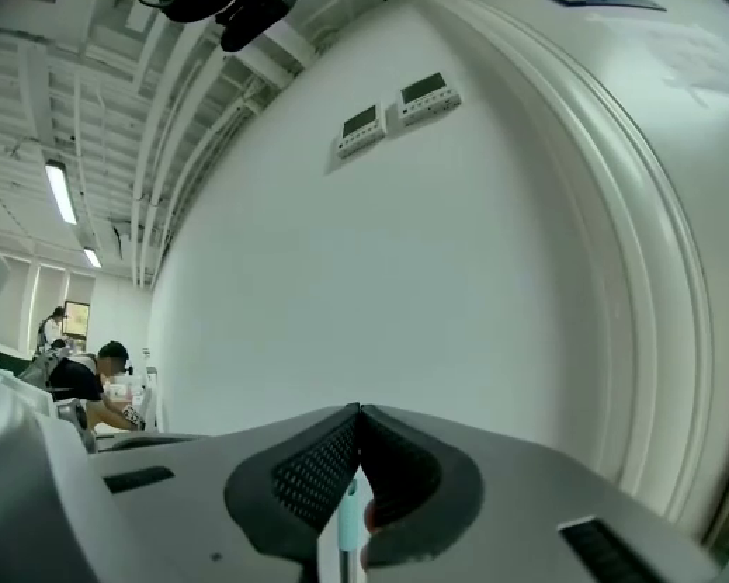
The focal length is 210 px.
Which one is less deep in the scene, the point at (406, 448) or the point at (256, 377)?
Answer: The point at (406, 448).
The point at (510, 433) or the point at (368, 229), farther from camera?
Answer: The point at (368, 229).
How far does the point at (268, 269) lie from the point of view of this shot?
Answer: 37.6 centimetres.
